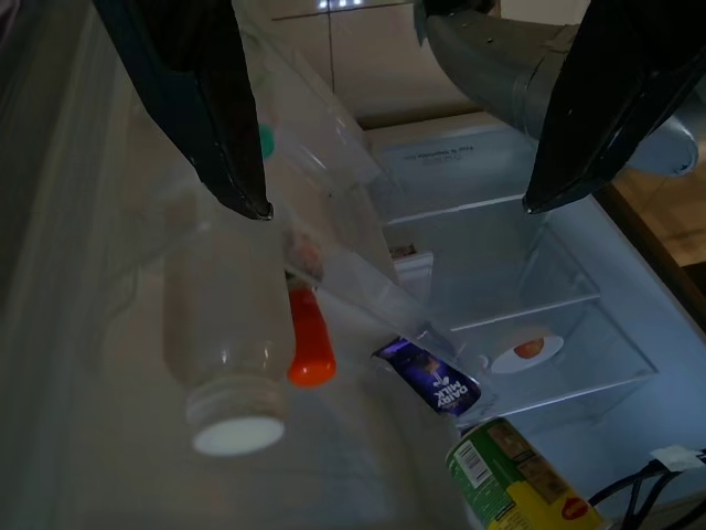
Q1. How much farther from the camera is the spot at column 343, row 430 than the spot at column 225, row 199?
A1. About 0.281 m

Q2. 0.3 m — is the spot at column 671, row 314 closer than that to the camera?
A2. No

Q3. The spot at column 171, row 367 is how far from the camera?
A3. About 0.215 m

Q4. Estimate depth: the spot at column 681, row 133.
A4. About 0.329 m

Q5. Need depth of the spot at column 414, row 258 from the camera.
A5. About 0.813 m

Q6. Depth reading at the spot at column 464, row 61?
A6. About 0.454 m

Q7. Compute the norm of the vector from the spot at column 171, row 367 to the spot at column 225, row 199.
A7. About 0.147 m

